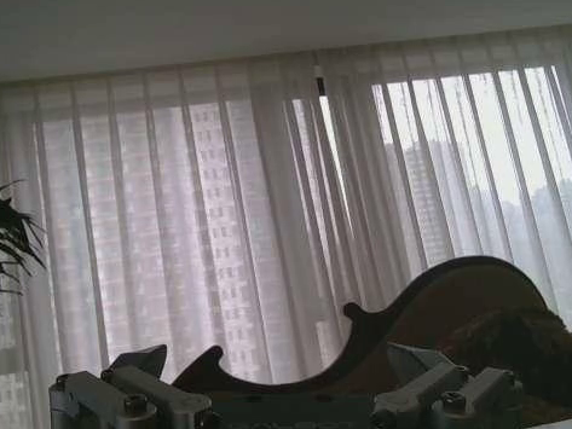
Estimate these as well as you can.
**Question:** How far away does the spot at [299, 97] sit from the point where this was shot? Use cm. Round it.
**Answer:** 265 cm

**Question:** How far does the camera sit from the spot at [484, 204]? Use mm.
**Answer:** 2690 mm

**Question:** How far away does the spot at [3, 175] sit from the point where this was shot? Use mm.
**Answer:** 2286 mm

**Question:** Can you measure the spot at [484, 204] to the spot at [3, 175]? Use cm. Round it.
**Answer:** 254 cm

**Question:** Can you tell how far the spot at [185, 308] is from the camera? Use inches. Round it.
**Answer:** 90 in

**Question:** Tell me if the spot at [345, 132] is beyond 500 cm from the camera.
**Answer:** nope

